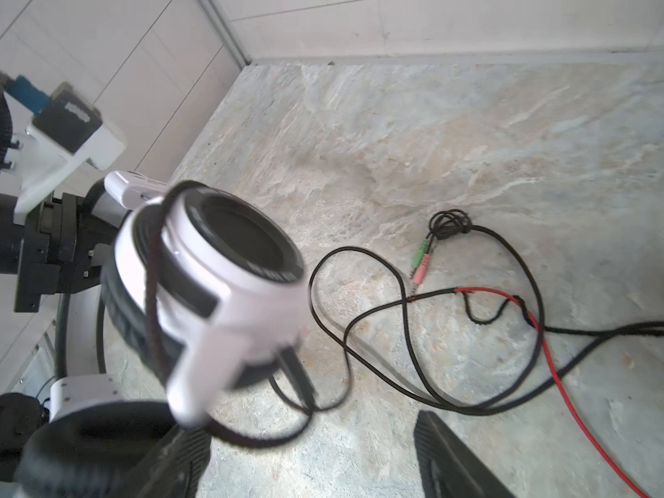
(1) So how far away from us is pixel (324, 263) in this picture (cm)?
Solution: roughly 38.6 cm
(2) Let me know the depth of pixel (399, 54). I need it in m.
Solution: roughly 0.527 m
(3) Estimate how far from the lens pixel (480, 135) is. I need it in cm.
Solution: roughly 38.3 cm
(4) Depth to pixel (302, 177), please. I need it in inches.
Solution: roughly 18.5 in
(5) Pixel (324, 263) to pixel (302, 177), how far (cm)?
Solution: roughly 16.1 cm
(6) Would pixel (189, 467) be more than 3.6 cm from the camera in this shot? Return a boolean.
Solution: true
